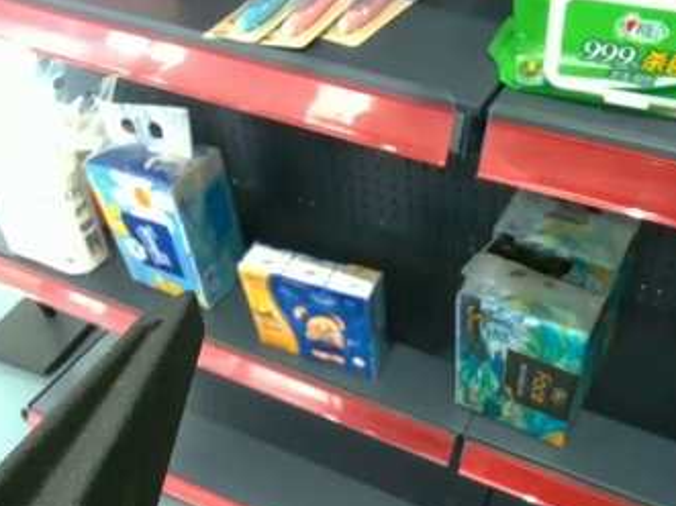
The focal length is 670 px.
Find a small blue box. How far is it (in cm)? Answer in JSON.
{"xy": [160, 190], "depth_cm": 74.1}
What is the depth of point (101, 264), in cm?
91.8
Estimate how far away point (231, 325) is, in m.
0.839
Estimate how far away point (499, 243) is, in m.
0.652
